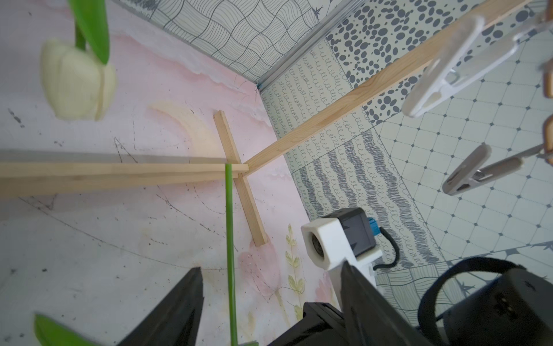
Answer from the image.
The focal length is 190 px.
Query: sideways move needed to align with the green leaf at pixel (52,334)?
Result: Probably 170mm to the left.
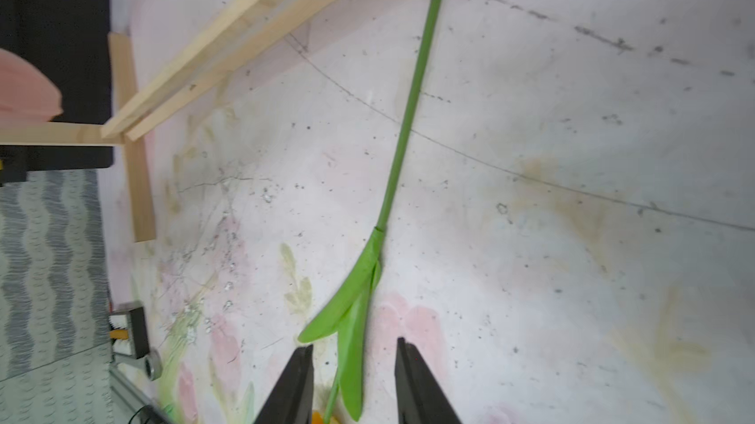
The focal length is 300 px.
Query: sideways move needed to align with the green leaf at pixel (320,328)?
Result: Probably 23mm to the left.
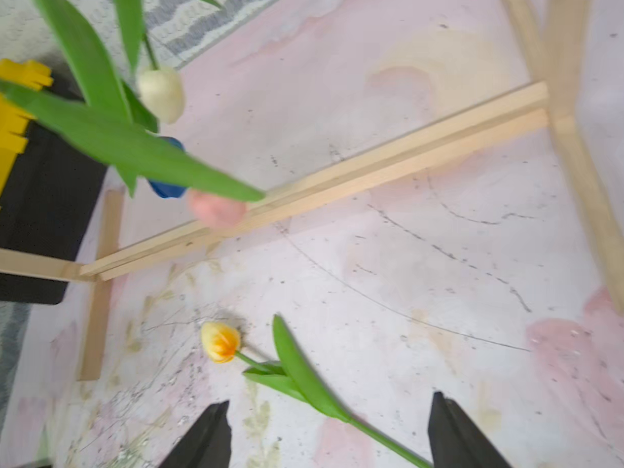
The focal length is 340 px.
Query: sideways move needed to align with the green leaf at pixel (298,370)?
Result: Probably 26mm to the left.
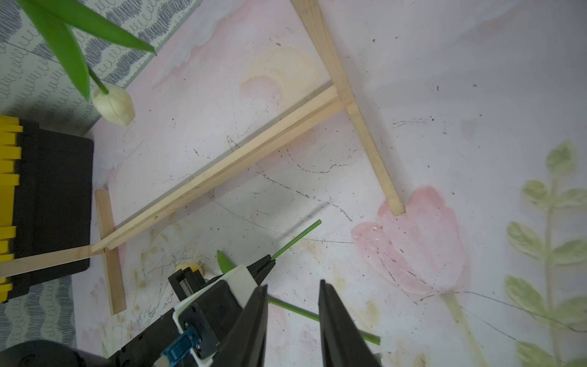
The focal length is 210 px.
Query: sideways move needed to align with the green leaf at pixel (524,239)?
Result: Probably 204mm to the right.
